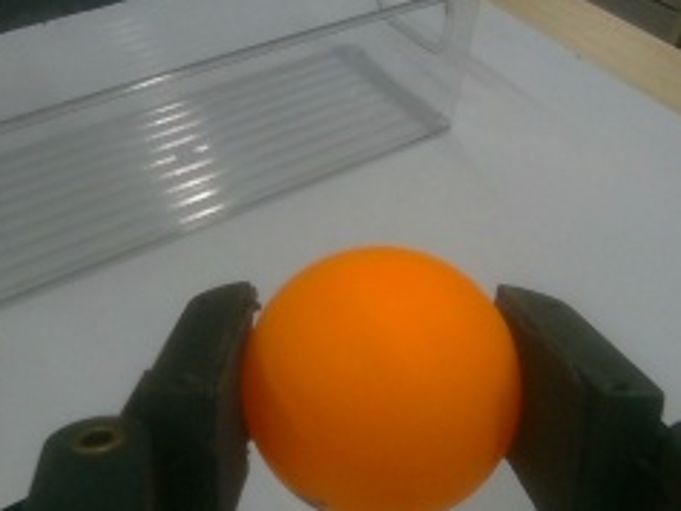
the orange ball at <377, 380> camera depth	3 inches.
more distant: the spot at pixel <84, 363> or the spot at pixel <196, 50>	The spot at pixel <196, 50>.
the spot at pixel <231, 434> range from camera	3 inches.
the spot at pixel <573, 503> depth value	3 inches.
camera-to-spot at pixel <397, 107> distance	11 inches.
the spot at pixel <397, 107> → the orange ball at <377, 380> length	9 inches.
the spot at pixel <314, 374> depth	3 inches.
